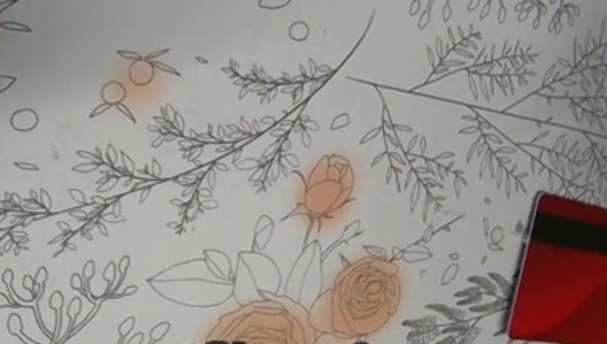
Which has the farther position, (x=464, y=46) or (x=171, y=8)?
(x=464, y=46)

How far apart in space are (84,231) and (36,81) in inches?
1.60

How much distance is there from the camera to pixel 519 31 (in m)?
0.24

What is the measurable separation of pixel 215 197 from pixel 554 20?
138 mm

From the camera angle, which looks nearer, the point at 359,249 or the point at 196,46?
the point at 196,46

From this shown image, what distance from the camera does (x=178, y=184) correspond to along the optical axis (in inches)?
7.51

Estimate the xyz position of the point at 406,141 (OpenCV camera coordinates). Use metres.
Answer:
(0.033, -0.010, 0.225)

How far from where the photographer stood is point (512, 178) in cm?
25.0

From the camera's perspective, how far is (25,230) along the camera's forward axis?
0.17 meters

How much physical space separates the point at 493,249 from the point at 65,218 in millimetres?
149

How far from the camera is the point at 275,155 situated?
20.3 cm

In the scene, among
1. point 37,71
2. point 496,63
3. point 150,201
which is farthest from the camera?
point 496,63

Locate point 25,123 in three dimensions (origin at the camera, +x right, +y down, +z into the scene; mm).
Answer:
(-68, -12, 168)

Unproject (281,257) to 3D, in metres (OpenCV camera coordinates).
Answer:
(-0.007, 0.025, 0.211)

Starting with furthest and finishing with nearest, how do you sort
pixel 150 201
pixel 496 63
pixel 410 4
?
pixel 496 63 → pixel 410 4 → pixel 150 201

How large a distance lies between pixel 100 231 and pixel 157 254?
1.7 cm

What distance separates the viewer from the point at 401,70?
21.9 cm

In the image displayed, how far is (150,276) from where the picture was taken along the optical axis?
0.19 metres

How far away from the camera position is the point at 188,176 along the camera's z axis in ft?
0.63

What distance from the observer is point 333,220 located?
0.22m

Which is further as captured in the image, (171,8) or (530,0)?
(530,0)

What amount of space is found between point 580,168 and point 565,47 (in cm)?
4.7
